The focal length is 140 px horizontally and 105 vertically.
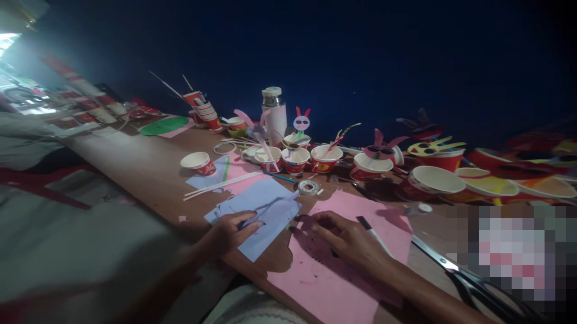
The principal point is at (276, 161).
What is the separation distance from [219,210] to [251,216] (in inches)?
4.70

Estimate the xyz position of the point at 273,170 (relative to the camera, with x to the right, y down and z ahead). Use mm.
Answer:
(-9, 33, 398)

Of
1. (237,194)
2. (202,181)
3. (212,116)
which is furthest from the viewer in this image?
(212,116)

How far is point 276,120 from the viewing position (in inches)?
15.82

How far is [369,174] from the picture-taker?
1.064 feet

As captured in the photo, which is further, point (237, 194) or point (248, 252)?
point (237, 194)

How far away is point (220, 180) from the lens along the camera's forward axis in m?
0.42

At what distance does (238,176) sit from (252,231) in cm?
21.7

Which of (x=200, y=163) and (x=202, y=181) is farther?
(x=202, y=181)

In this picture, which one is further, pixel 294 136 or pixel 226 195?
pixel 294 136

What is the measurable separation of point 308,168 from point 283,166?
0.07m

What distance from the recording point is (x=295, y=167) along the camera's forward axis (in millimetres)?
365

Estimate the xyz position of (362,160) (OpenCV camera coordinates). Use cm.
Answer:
(19.6, -0.5, 32.2)

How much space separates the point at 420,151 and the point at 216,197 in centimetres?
51.6

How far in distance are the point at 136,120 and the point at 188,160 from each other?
0.85 m

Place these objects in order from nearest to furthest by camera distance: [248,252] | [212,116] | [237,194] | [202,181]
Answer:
[248,252] → [237,194] → [202,181] → [212,116]

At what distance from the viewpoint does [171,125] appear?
76.7 centimetres

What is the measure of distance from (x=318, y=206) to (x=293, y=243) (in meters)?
0.11

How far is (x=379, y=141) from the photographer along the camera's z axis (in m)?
0.26

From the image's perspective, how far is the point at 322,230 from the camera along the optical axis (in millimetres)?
229

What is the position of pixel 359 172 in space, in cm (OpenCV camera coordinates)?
(19.7, 3.4, 33.4)

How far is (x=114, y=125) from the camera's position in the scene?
85.7 cm

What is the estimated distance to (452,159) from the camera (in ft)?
0.98
